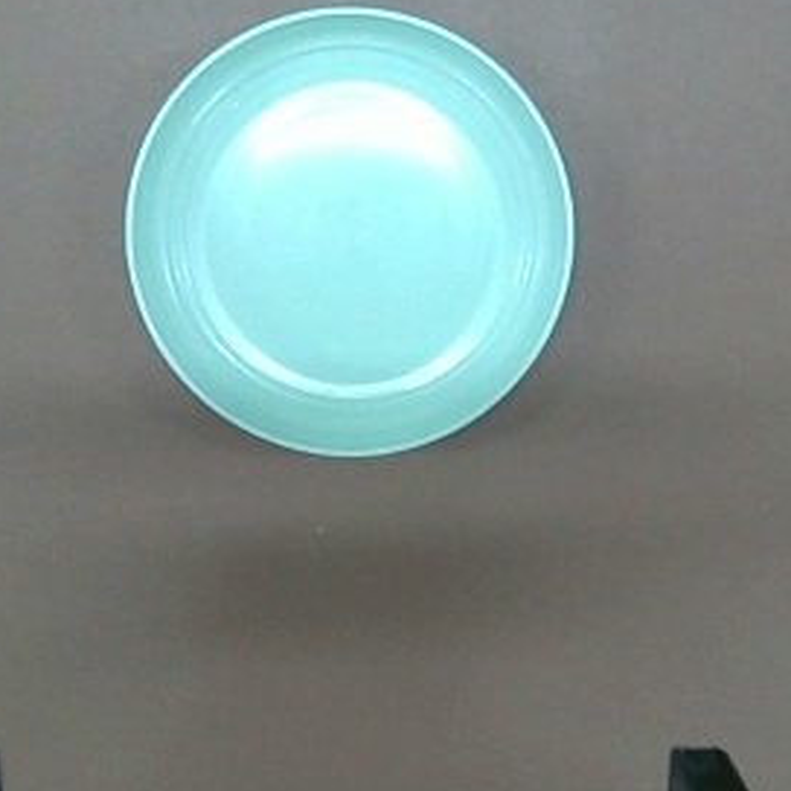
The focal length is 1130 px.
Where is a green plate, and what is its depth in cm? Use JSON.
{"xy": [353, 234], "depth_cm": 51.7}
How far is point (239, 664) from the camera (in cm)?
55.2
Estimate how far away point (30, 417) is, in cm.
53.1
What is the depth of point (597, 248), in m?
0.527
